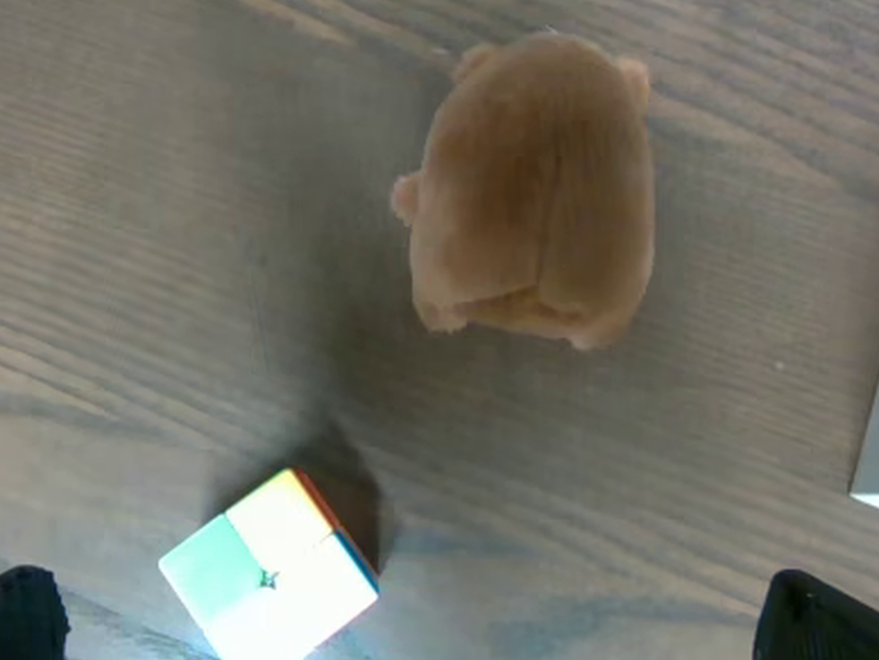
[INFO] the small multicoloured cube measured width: 5cm
